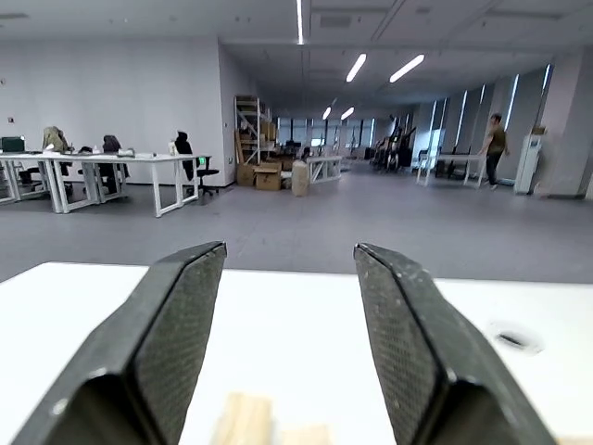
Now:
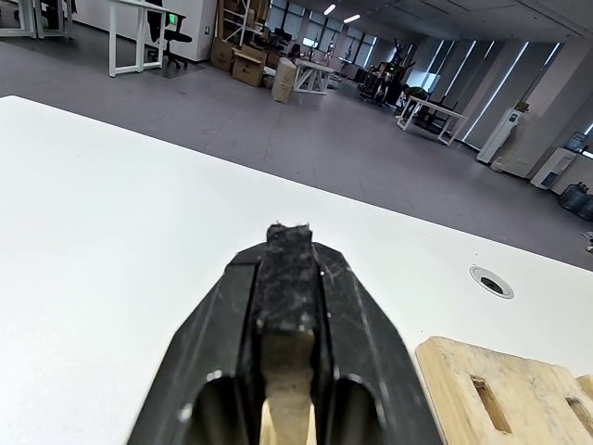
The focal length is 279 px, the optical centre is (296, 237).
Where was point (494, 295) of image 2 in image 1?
[520, 351]
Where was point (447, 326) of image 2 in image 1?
hidden
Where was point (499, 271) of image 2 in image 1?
[522, 318]
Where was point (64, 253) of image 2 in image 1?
hidden
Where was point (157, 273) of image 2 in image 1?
hidden
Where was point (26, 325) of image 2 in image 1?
out of view
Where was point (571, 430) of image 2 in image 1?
out of view
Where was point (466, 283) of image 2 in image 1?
hidden
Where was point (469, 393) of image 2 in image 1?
out of view
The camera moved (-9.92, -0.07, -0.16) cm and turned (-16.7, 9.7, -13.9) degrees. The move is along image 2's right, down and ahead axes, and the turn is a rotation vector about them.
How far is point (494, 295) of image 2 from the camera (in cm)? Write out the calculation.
Same point in image 1: (520, 351)
Lens distortion: small
Corrected for the turn = (520, 351) rotated by (16.7, -9.7, 13.9) degrees = (419, 294)
Shift in x = 419 − 494 = -75 px
Pixels from centre = 419 − 296 = 123 px
Depth = (focal length × move right − pixels from centre × move ahead) ÷ shift = (279 × (-9.92) − 123 × (-0.16)) ÷ (-75) = (-2767.68 − (-19.68)) ÷ (-75) = -2748 ÷ (-75) = 36.6 cm
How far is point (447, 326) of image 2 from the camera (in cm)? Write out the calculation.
Same point in image 1: hidden, so can't triangulate
Depth by eye ≈ 28.3 cm
